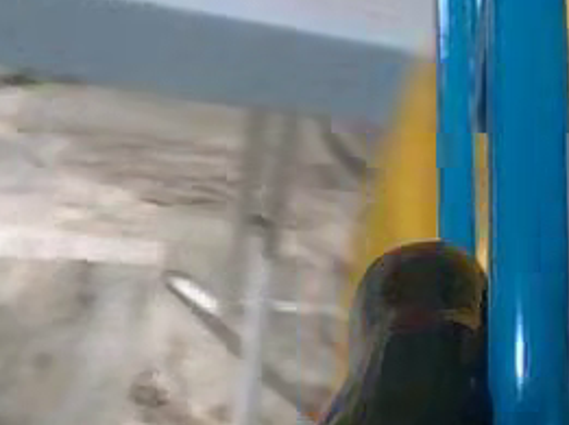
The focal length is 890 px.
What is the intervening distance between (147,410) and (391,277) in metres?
1.044

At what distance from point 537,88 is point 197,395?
3.518 ft

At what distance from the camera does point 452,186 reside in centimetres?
13.5

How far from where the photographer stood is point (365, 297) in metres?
0.086

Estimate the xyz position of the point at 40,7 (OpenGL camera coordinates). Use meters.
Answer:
(-0.095, 0.081, -0.374)

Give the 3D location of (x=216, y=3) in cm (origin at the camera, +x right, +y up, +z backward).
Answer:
(-2.7, 8.6, -37.9)

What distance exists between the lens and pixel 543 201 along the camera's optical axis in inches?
2.70

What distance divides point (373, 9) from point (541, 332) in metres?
0.355

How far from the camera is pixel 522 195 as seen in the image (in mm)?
69

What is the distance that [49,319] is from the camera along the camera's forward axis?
3.924 feet

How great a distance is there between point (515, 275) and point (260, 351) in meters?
0.849

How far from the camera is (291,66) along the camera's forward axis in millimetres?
382

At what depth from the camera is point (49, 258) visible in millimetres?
1290

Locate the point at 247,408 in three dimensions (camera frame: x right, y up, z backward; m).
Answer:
(-0.036, -0.198, -0.903)

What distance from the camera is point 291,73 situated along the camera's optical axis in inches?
15.06

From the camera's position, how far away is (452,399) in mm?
64
